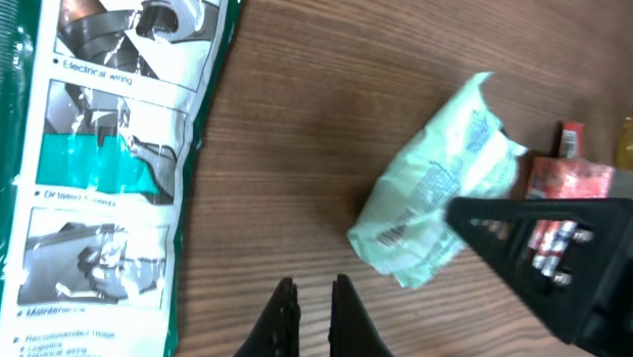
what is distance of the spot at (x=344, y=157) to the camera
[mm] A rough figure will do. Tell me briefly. Estimated at 190 millimetres.
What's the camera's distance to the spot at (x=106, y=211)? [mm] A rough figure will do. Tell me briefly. Roughly 129 millimetres from the viewpoint.
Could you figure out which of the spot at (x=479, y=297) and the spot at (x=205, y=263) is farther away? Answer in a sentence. My answer is the spot at (x=479, y=297).
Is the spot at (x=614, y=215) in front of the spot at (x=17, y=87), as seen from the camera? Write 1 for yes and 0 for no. 0
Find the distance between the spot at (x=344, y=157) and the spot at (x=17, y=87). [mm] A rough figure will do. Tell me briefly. Around 142 millimetres, point to point.
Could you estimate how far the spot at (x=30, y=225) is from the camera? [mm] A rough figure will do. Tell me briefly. Looks like 121 millimetres.
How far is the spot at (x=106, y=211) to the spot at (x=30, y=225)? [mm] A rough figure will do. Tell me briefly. About 25 millimetres.
